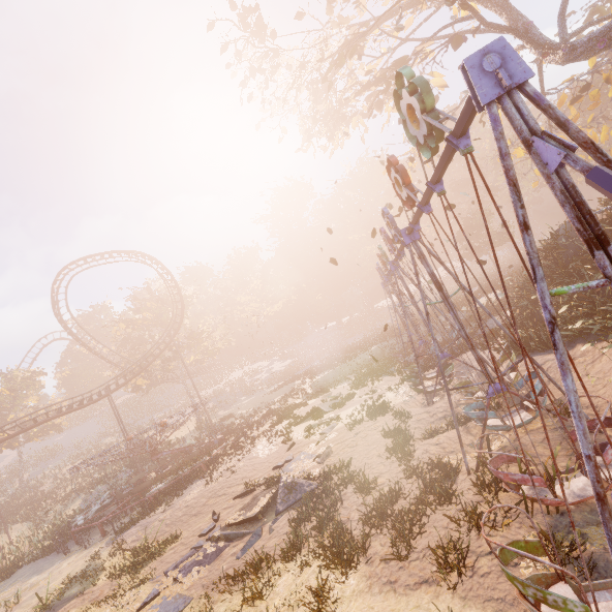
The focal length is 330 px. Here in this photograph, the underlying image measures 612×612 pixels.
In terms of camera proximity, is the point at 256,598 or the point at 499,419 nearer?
the point at 256,598

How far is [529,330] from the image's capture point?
15143 millimetres

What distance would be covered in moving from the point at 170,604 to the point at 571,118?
35866mm

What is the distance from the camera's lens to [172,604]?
8914 mm

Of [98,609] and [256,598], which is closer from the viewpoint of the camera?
[256,598]

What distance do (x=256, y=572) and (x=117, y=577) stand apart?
25.6ft

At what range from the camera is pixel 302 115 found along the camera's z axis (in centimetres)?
2976

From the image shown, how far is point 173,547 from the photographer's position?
12.6 m

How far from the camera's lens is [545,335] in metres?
14.2

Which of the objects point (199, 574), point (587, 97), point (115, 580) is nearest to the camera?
point (199, 574)

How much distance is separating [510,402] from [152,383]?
147 ft

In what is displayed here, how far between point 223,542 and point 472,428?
8.99 meters

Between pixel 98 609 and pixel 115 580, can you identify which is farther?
pixel 115 580

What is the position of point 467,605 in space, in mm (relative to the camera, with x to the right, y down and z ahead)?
(2504, 4655, 5147)

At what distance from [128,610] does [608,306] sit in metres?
17.8

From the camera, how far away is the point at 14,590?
53.6 feet

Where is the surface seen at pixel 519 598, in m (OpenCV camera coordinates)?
(2.71, 3.72, 4.23)

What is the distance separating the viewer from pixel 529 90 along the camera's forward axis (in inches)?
106

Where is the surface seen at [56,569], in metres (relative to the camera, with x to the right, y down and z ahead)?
(-12.93, 13.63, 16.67)

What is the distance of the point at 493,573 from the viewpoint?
5.41 metres

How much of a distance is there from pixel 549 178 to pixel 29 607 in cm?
2127

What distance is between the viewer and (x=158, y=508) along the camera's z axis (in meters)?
17.7

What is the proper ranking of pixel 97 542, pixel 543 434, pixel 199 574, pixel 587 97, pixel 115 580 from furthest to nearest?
pixel 587 97 → pixel 97 542 → pixel 115 580 → pixel 199 574 → pixel 543 434
